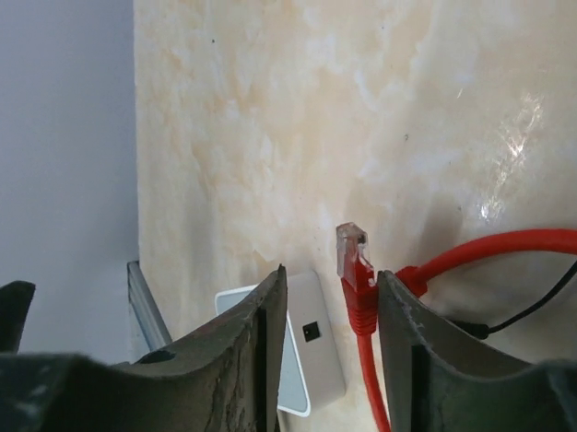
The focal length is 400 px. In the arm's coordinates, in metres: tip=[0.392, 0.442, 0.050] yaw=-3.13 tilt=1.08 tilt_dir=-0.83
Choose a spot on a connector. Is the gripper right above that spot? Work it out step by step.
Connector: at (355, 267)
Where the gripper would land: (386, 266)
Offset right in the image ≈ 0.011 m, after correcting for the viewing angle (in raw pixels, the point is left of the landing spot)
Offset up in the image ≈ 0.007 m
Image right, in the arm's axes = (cos(yaw), sin(yaw)) = (cos(-3.13), sin(-3.13)) = (-1.000, -0.012)
Image up, in the arm's axes = (-sin(yaw), cos(yaw)) = (0.012, -1.000)
Move = offset right * image right + offset up * image up = 0.011 * (-1.000, -0.012) + 0.007 * (0.012, -1.000) = (-0.011, -0.007) m
Target = tip + move = (0.392, 0.442) + (-0.011, -0.007) = (0.381, 0.435) m
Distance to move = sqrt((-0.011)^2 + (-0.007)^2) = 0.013 m
Lined up (within 0.02 m)? 0.013 < 0.02, so yes
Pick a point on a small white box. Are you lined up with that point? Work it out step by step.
Small white box: at (312, 386)
Where the gripper would land: (386, 266)
Offset right in the image ≈ -0.034 m
Offset up in the image ≈ -0.065 m
Image right, in the arm's axes = (cos(yaw), sin(yaw)) = (cos(-3.13), sin(-3.13)) = (-1.000, -0.012)
Image up, in the arm's axes = (-sin(yaw), cos(yaw)) = (0.012, -1.000)
Move = offset right * image right + offset up * image up = -0.034 * (-1.000, -0.012) + (-0.065) * (0.012, -1.000) = (0.033, 0.065) m
Target = tip + move = (0.392, 0.442) + (0.033, 0.065) = (0.425, 0.507) m
Distance to move = sqrt(0.033^2 + 0.065^2) = 0.073 m
Lined up (within 0.02 m)? 0.073 >= 0.02, so no
